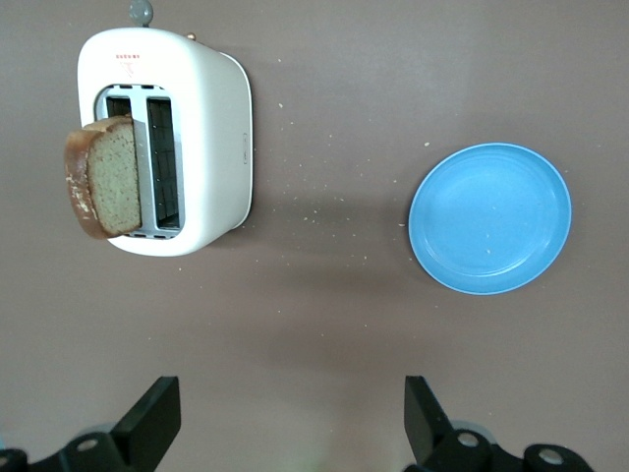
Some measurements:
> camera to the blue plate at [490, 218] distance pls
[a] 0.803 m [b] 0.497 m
[b]
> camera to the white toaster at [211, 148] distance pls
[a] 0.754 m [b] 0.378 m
[b]
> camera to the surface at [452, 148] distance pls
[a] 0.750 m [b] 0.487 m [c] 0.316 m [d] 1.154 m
[b]
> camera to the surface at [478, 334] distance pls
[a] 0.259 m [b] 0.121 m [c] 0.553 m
[c]
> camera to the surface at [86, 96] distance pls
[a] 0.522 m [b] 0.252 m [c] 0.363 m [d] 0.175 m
[c]
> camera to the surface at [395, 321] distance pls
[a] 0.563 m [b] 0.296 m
[a]
